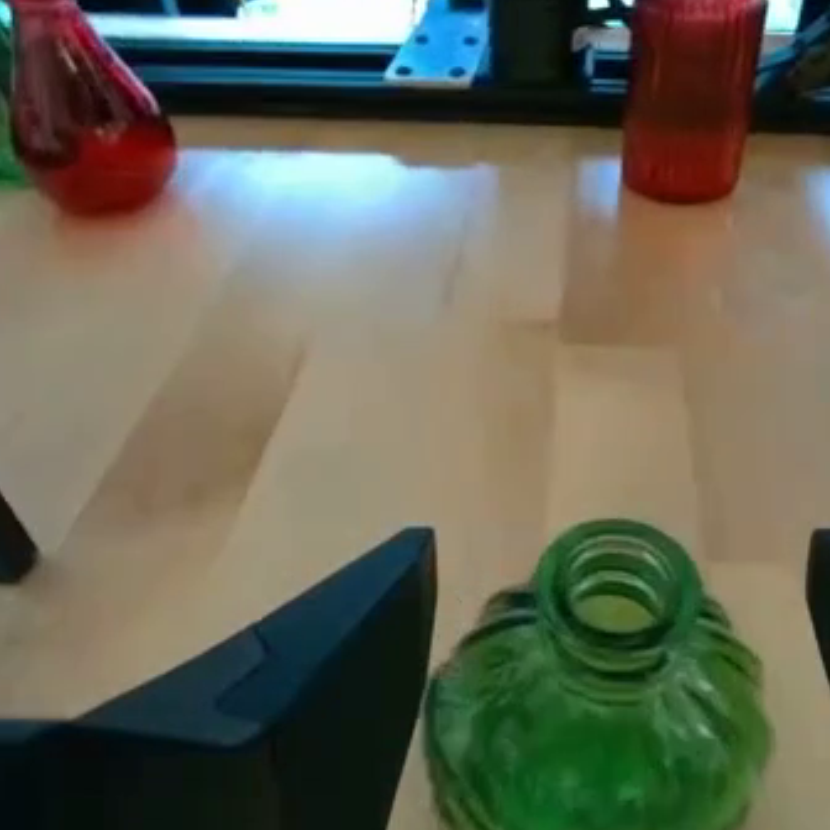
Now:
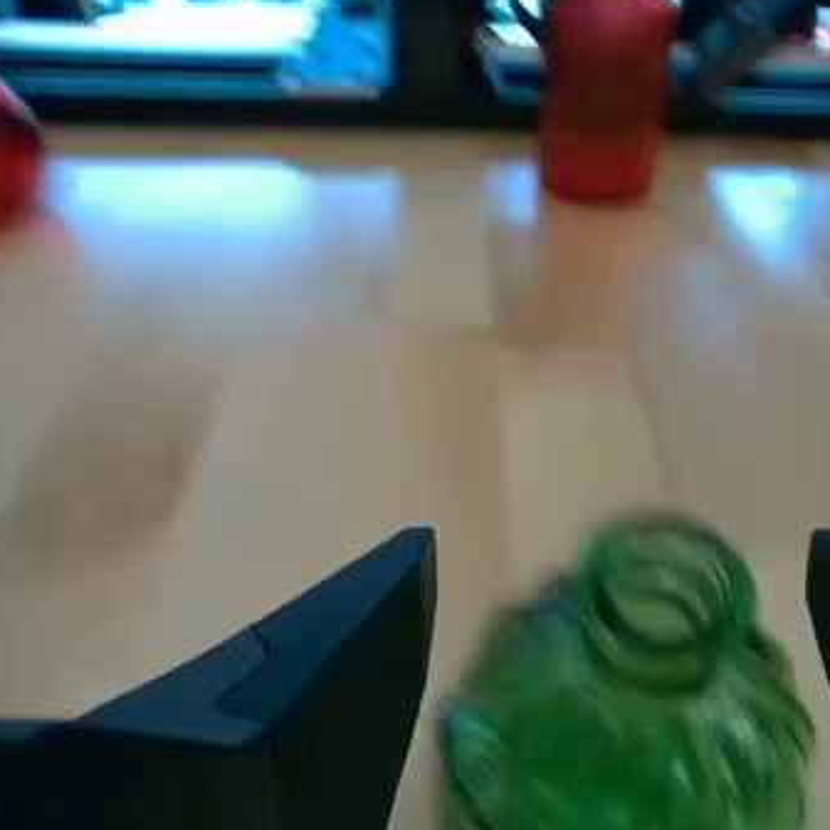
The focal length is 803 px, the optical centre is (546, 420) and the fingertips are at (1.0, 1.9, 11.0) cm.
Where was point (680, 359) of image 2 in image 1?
[737, 361]
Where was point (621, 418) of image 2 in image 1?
[666, 417]
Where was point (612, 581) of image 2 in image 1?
[570, 578]
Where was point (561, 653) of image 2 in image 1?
[529, 641]
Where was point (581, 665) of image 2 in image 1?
[543, 653]
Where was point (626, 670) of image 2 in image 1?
[578, 660]
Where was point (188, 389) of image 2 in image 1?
[275, 370]
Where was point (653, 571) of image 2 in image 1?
[610, 568]
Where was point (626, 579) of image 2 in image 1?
[583, 575]
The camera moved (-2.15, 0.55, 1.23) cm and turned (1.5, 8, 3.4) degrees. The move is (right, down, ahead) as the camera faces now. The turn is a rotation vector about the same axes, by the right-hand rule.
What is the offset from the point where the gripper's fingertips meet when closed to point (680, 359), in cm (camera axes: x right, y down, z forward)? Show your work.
In image 1: (737, 361)
Lens distortion: small
With the camera's turn undone = (737, 361) rotated by (-1.5, -8, -3.4) degrees = (618, 376)
Parallax in x = 618 − 680 = -62 px
Pixels from centre = 618 − 546 = 72 px
Depth = (focal length × move right − pixels from centre × move ahead) / parallax = (803 × (-2.15) − 72 × 1.23) / (-62) = (-1726.45 − 88.56) / (-62) = -1815.01 / (-62) = 29.3 cm
Right of the camera = (x − centre x) × depth / focal length = (680 − 546) × 29.3 / 803 = 4.9 cm
Down from the camera = (y − centre y) × depth / focal length = (359 − 420) × 29.3 / 803 = -2.2 cm
Offset = (right, down, depth) − fingertips = (4.9, -2.2, 29.3) − (1.0, 1.9, 11.0) = (3.9, -4.1, 18.3) cm
Would closing now pinch that exact spot? no
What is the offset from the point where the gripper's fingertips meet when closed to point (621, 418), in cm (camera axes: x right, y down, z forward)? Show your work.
In image 1: (666, 417)
Lens distortion: small
With the camera's turn undone = (666, 417) rotated by (-1.5, -8, -3.4) degrees = (553, 434)
Parallax in x = 553 − 621 = -68 px
Pixels from centre = 553 − 546 = 7 px
Depth = (focal length × move right − pixels from centre × move ahead) / parallax = (803 × (-2.15) − 7 × 1.23) / (-68) = (-1726.45 − 8.61) / (-68) = -1735.06 / (-68) = 25.5 cm
Right of the camera = (x − centre x) × depth / focal length = (621 − 546) × 25.5 / 803 = 2.4 cm
Down from the camera = (y − centre y) × depth / focal length = (418 − 420) × 25.5 / 803 = -0.1 cm
Offset = (right, down, depth) − fingertips = (2.4, -0.1, 25.5) − (1.0, 1.9, 11.0) = (1.4, -2.0, 14.5) cm
Would closing now pinch that exact spot? no
